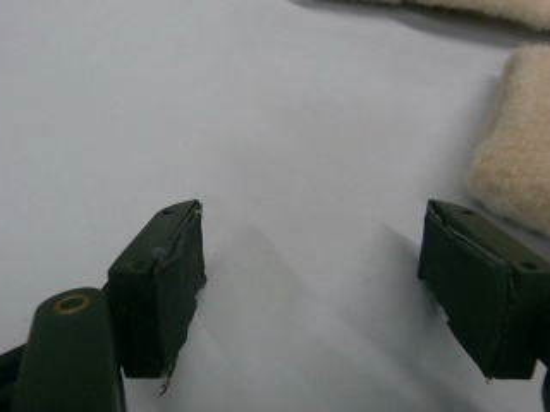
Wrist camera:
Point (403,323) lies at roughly 4.0 inches from the camera.
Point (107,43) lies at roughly 6.5 inches from the camera.
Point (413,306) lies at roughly 4.1 inches from the camera.
